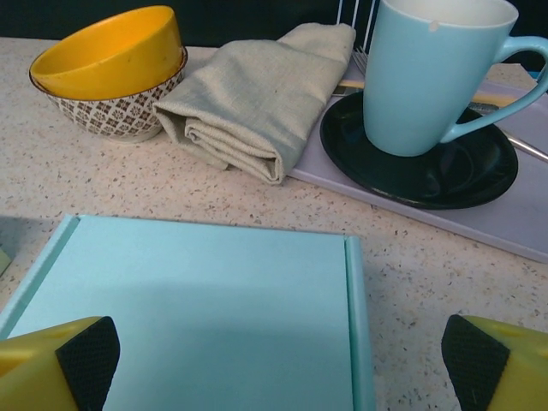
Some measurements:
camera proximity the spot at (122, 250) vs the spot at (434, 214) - the spot at (122, 250)
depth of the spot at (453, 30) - 7 inches
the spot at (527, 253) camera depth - 8 inches
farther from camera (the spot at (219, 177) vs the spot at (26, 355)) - the spot at (219, 177)
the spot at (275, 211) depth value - 9 inches
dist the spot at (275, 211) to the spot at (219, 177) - 2 inches
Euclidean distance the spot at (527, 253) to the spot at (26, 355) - 10 inches
